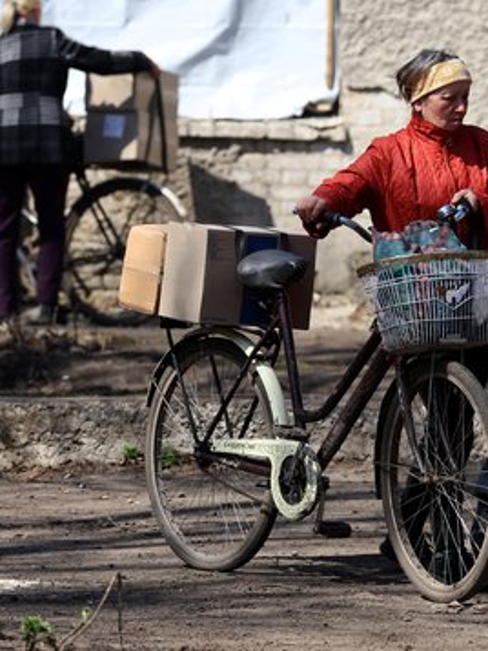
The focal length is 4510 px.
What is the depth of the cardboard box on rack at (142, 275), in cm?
1369.5
